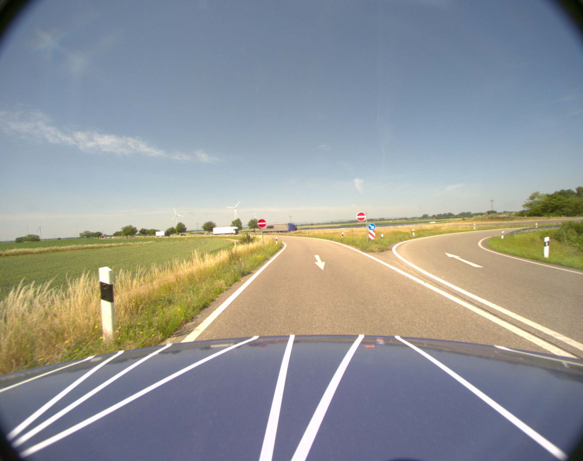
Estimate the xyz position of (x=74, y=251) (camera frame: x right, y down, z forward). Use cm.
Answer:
(-3862, 335, 3624)

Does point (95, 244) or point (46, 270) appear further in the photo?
point (95, 244)

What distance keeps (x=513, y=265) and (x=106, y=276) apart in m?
25.5

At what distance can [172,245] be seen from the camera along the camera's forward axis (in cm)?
4595

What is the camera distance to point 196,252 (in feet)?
97.9

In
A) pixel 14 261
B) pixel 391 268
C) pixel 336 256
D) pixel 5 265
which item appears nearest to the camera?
pixel 391 268

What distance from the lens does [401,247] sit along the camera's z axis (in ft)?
54.4

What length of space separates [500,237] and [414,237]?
9.53 m

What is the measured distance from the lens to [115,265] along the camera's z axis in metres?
21.5

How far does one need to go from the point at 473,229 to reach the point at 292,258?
3872 centimetres

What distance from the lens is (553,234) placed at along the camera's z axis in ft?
78.5

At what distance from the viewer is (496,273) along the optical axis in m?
7.33

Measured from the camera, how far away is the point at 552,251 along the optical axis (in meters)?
11.9

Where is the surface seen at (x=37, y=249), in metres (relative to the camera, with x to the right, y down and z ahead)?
(-48.12, 3.07, 38.57)

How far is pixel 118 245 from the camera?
5011cm

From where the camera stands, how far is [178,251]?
1273 inches

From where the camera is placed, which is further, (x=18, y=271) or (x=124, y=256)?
(x=124, y=256)

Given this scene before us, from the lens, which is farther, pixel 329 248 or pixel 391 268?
pixel 329 248

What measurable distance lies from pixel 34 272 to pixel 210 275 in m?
23.9

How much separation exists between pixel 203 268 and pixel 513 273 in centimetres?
1188

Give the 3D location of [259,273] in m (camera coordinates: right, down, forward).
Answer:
(-1.38, 1.68, 8.44)

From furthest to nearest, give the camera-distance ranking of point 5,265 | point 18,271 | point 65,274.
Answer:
point 5,265 → point 18,271 → point 65,274

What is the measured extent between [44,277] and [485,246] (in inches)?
1438
